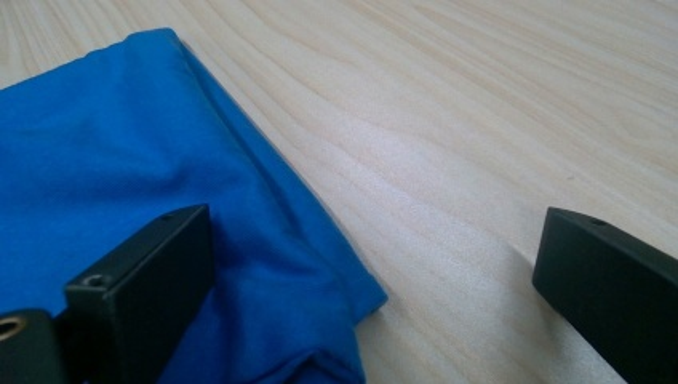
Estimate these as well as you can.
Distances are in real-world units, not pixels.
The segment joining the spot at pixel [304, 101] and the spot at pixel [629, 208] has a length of 11 cm.
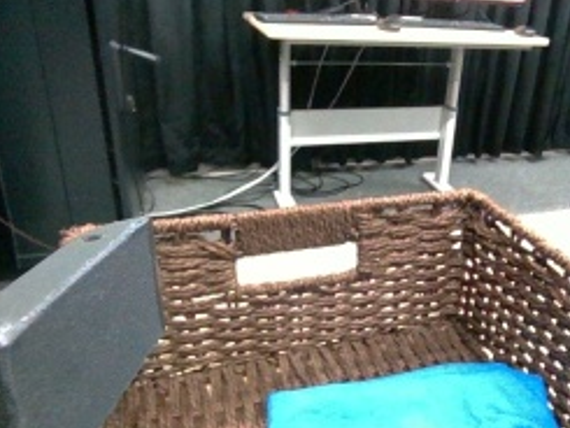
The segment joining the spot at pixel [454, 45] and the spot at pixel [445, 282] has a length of 152 cm.
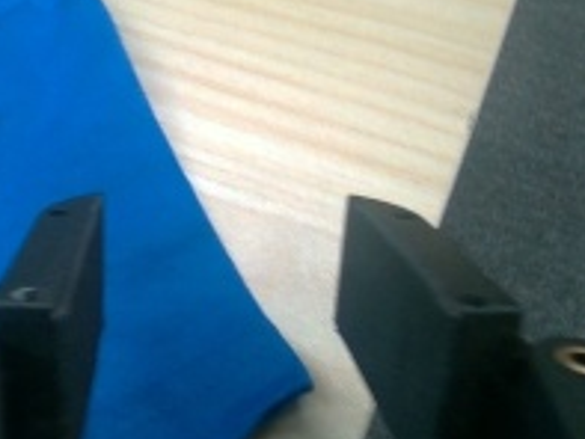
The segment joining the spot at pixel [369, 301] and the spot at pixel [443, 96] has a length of 8 cm.
